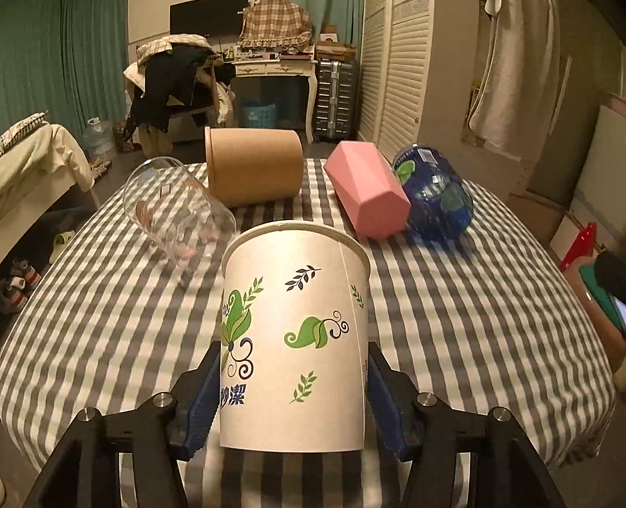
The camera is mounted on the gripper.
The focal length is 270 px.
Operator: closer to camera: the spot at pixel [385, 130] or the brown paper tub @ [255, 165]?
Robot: The brown paper tub @ [255, 165]
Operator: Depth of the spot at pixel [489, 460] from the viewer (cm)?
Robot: Roughly 4.5 cm
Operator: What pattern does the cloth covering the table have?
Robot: Black and white checks
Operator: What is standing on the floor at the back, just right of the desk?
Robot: A dark suitcase
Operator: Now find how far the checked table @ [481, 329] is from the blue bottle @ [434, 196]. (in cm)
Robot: Roughly 11.8 cm
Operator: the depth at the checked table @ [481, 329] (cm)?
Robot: Roughly 16.7 cm
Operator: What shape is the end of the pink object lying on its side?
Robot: Hexagonal
